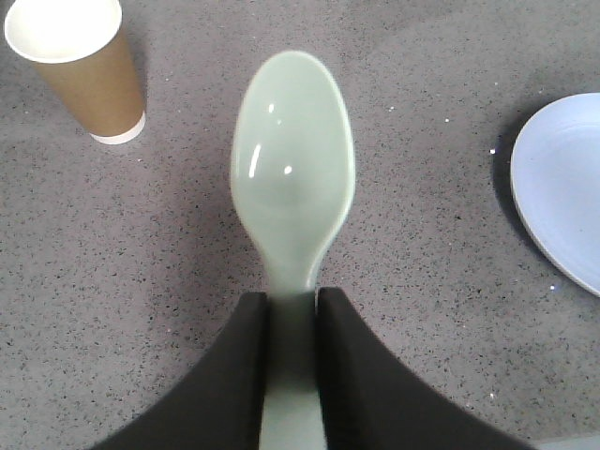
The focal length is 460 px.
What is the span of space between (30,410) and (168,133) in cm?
27.2

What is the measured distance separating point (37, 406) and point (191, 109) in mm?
305

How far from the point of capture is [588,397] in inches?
14.49

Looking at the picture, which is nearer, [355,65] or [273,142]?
[273,142]

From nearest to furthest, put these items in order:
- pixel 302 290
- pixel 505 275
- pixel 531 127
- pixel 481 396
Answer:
pixel 302 290 < pixel 481 396 < pixel 505 275 < pixel 531 127

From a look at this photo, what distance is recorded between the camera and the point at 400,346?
1.260 feet

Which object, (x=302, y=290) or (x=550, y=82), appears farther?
(x=550, y=82)

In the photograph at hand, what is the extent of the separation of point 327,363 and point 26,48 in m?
0.39

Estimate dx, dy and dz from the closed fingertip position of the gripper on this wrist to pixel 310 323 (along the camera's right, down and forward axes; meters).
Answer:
(0.005, -0.002, -0.013)

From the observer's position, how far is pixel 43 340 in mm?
382

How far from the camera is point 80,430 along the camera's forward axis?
1.157ft

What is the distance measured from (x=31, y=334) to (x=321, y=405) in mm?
359

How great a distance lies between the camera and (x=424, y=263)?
16.39 inches

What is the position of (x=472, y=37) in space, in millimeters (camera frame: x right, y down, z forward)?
(215, -196, 547)

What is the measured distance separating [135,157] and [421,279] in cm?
29.9

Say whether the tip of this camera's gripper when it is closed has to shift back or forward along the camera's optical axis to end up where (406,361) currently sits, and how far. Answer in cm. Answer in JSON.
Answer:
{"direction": "forward", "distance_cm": 25.8}

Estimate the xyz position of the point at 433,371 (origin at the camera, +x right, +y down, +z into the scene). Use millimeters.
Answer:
(116, 135, 376)

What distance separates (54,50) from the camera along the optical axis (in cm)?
40.0

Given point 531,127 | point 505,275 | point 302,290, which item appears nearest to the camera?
point 302,290

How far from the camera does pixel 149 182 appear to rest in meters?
0.45

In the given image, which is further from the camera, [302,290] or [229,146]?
[229,146]

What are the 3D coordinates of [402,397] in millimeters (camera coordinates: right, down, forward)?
(17, 30, 72)

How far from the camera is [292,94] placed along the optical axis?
11.0 centimetres

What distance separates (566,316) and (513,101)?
0.761ft

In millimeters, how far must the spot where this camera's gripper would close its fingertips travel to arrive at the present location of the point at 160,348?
294

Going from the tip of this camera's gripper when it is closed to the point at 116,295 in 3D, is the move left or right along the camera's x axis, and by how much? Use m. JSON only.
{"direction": "left", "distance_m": 0.150}

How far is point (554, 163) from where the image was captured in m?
0.45
